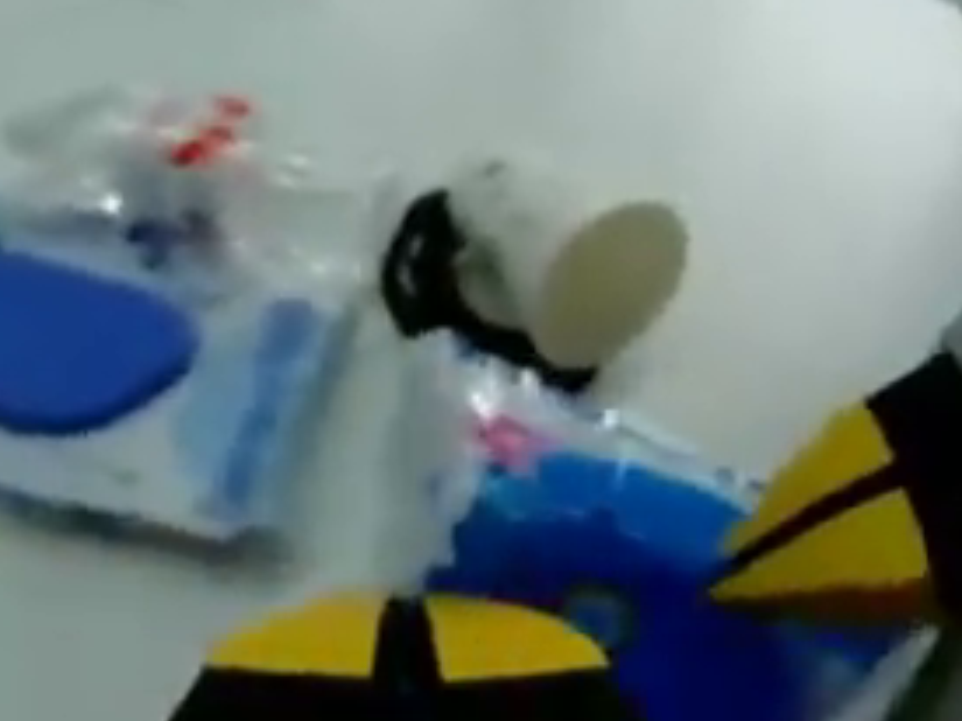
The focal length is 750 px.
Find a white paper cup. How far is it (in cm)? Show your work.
Pixel: (557, 264)
Endpoints: (533, 341), (577, 190)
Apparent span = √((577 - 533)² + (341 - 190)²) = 157 px
True span ≈ 5.4 cm
Distance from the camera = focal length · true span / apparent span = 750 · 5.4 / 157 = 25.8 cm
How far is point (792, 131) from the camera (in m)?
0.514
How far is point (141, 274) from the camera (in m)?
0.280
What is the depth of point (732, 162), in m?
0.450
